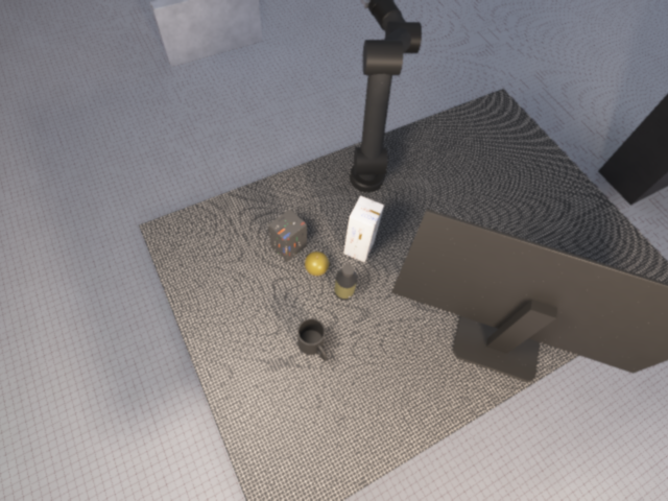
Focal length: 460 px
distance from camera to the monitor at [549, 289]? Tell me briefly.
92.6 cm.
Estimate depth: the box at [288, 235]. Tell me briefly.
Close to 119.8 cm.
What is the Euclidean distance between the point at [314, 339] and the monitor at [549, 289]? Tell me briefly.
Straight line: 57.7 cm.
